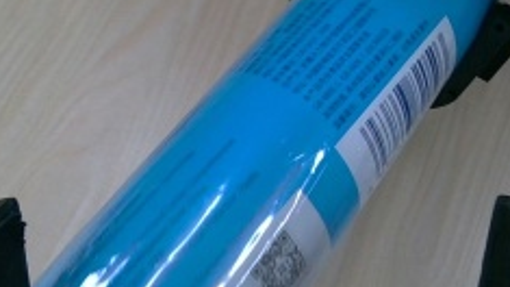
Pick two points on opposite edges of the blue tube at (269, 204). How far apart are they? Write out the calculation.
Real size ≈ 5.1 cm
Opposite edges: (172, 137), (329, 246)
Size in pixels = √((329 − 172)² + (246 − 137)²) = 191 px
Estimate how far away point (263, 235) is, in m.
0.101
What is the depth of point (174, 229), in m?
0.095
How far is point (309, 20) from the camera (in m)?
0.136
